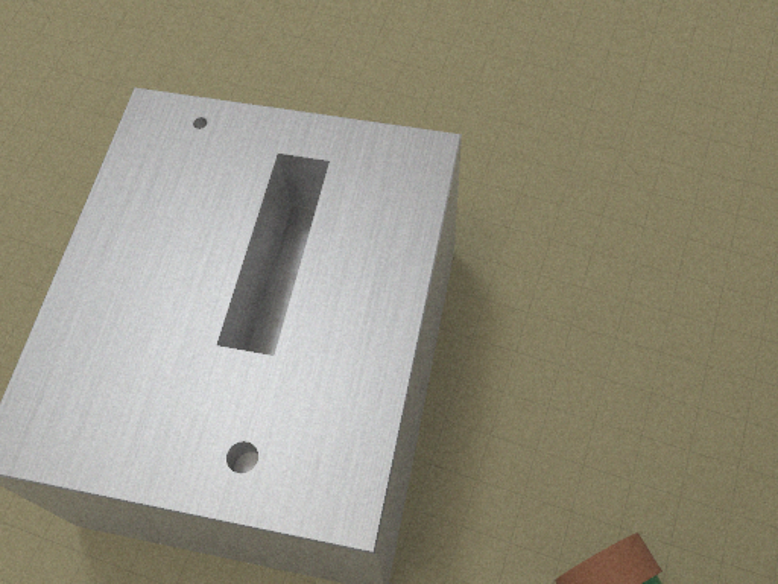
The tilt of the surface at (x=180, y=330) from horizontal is 0°.
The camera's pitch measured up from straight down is 26°.
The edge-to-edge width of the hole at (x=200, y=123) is 0.2 in.
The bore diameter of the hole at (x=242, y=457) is 0.4 in.
